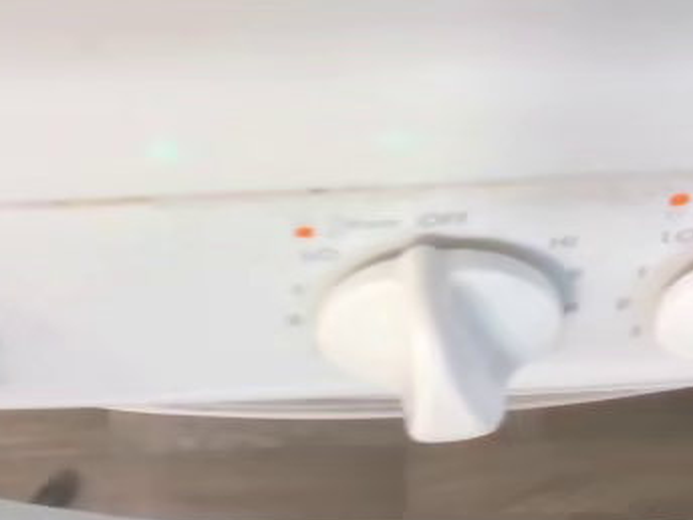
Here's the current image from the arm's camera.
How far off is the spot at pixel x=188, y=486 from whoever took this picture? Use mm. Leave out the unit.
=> 1141
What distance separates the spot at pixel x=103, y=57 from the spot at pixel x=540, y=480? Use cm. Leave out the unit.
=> 101.5
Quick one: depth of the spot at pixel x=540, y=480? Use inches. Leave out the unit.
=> 45.4
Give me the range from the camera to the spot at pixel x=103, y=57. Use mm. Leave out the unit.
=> 194
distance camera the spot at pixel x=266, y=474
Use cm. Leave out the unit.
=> 114.5
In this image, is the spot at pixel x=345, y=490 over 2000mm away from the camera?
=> nope
